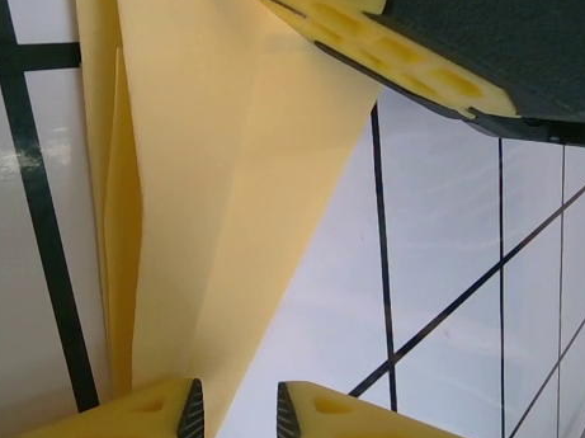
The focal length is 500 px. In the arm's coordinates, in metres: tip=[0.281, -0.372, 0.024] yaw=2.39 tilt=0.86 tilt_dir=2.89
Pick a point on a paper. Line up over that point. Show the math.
Paper: at (210, 165)
Where the gripper would land: (191, 381)
Offset right in the picture ≈ 0.005 m
Offset up in the picture ≈ 0.044 m
Picture right, in the arm's axes = (cos(yaw), sin(yaw)) = (cos(2.39), sin(2.39)) = (-0.731, 0.683)
Picture up, in the arm's axes = (-sin(yaw), cos(yaw)) = (-0.683, -0.731)
Move = offset right · picture right + offset up · picture up = 0.005 · (-0.731, 0.683) + 0.044 · (-0.683, -0.731) = (-0.034, -0.029) m
New position = tip + move = (0.281, -0.372) + (-0.034, -0.029) = (0.247, -0.401) m
Distance to move = √((-0.034)² + (-0.029)²) = 0.045 m
Already lined up (within 0.02 m)? 0.045 ≥ 0.02, so no
